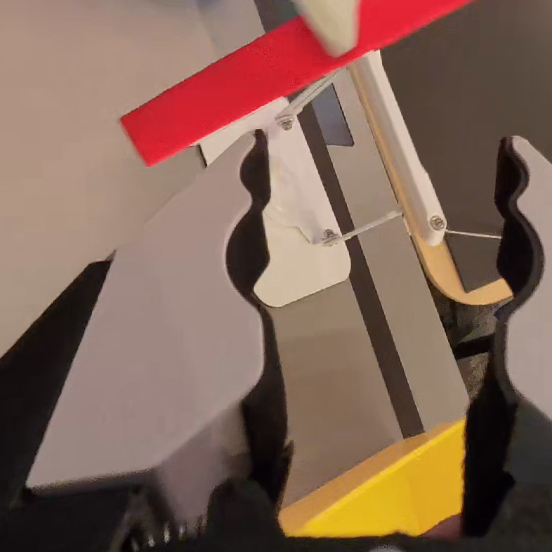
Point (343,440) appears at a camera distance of 55.2 cm.
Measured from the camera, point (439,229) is 43.2 cm away.
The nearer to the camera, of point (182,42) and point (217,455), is point (217,455).
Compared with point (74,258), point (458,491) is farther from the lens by 16.0 cm.
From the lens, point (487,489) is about 37.4 cm away.
